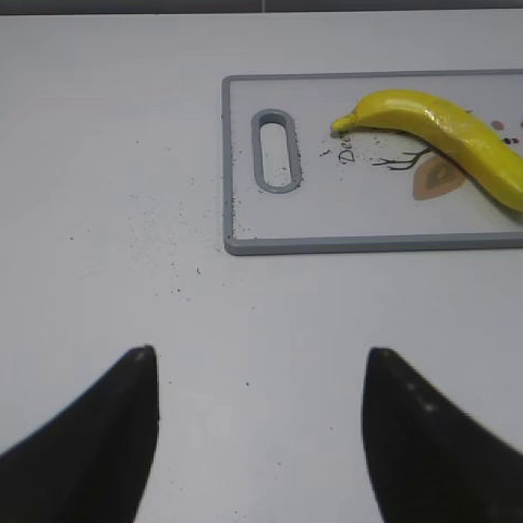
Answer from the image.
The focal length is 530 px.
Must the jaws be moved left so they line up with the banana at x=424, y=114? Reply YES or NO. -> NO
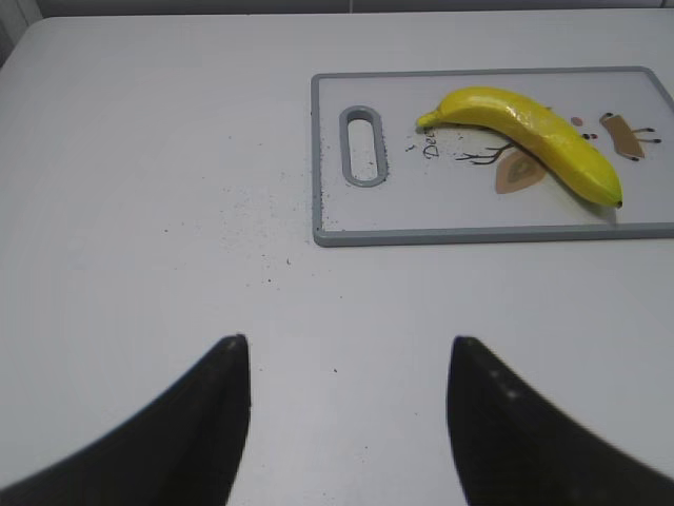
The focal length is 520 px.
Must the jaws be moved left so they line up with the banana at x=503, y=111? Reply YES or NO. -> NO
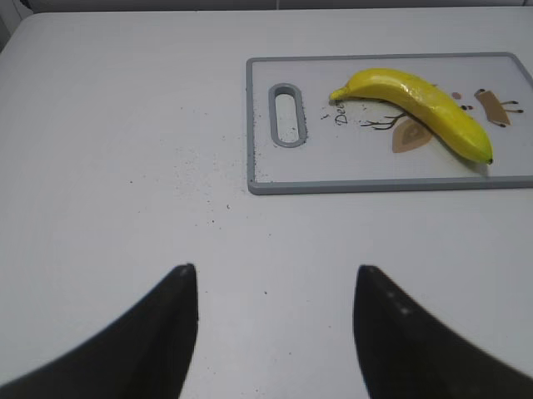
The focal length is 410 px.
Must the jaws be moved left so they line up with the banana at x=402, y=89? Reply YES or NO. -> NO
